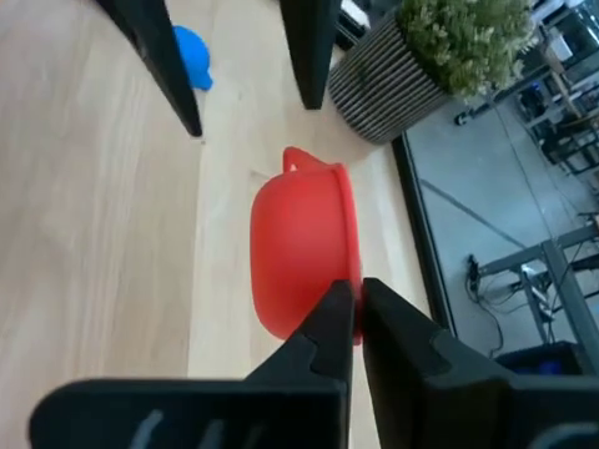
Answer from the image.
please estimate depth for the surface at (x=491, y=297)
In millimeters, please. 2738 millimeters
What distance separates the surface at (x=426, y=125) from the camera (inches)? 130.4 inches
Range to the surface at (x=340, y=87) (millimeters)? 503 millimeters
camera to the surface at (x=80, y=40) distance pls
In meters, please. 0.291 meters
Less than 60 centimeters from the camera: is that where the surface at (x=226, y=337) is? yes
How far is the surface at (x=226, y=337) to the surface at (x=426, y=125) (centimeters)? 336.1 centimeters
